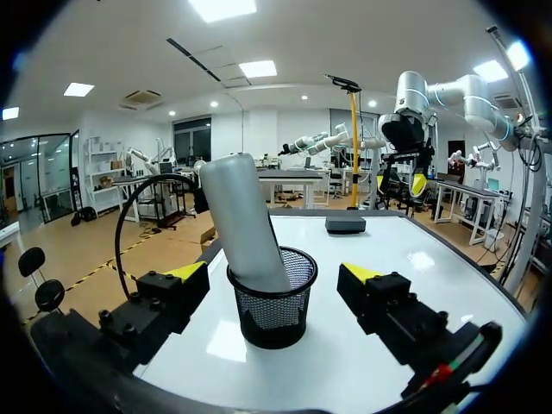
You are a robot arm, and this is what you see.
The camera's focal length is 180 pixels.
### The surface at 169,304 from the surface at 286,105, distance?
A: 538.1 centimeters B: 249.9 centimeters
A

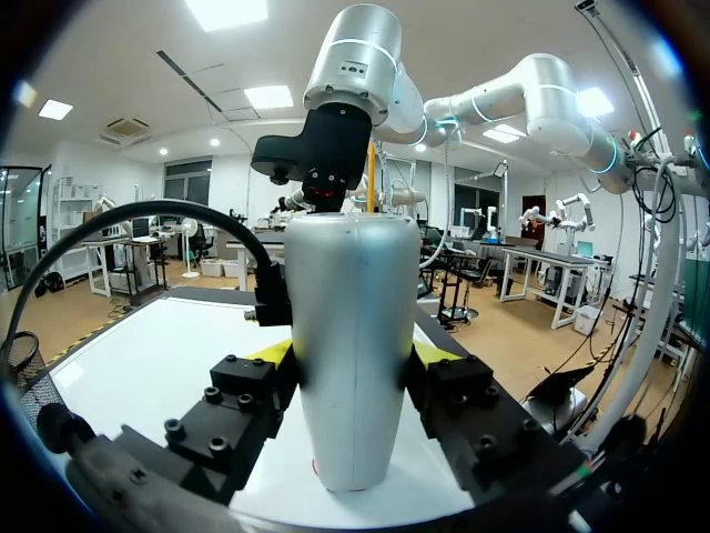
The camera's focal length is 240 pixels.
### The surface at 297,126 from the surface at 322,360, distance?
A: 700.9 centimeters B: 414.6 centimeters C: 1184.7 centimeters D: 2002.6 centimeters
B

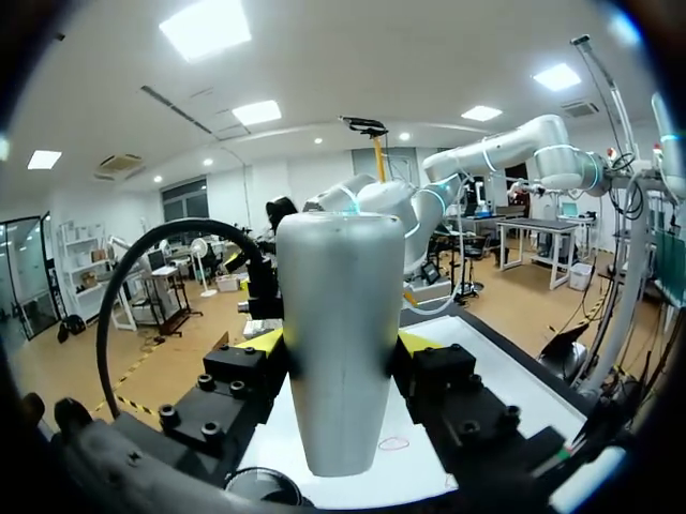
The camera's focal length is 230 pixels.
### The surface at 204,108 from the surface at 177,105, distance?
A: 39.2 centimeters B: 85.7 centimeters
A

